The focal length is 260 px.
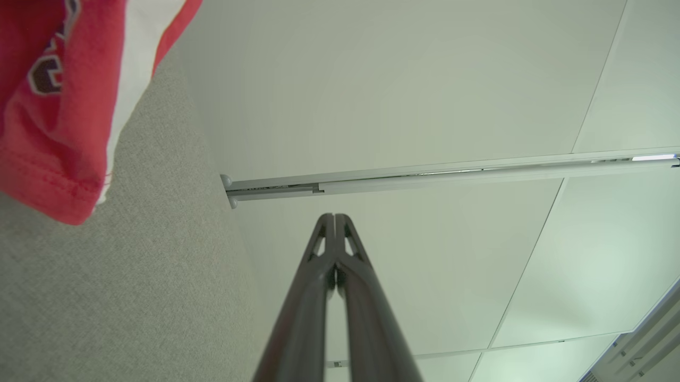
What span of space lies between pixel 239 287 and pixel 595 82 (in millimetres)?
890

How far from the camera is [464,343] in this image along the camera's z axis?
1.14 meters

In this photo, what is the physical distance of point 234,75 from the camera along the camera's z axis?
59.2 centimetres

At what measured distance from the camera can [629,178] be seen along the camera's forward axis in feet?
2.34

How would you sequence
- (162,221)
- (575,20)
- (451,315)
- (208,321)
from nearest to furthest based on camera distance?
1. (162,221)
2. (208,321)
3. (575,20)
4. (451,315)

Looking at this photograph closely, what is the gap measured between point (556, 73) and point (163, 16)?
782 millimetres

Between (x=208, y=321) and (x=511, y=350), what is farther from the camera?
(x=511, y=350)

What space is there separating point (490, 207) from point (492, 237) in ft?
0.41

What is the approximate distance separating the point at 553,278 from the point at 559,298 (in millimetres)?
141

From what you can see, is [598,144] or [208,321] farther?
[598,144]

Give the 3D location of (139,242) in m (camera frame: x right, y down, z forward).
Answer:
(-0.149, 0.042, 0.191)

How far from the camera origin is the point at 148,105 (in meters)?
0.21

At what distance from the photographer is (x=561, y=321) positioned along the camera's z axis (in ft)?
3.40

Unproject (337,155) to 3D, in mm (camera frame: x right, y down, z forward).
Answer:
(-6, -81, 709)

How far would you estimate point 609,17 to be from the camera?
0.53 meters

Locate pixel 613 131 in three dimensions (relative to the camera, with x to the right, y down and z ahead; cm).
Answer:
(73.4, -14.6, 66.4)

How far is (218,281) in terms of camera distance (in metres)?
0.31

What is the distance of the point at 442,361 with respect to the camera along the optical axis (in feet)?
3.78

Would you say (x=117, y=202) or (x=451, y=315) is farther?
(x=451, y=315)

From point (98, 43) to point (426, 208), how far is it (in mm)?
798

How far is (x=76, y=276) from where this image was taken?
0.14 m

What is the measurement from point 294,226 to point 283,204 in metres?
0.09

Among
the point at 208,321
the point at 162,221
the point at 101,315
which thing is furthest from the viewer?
the point at 208,321
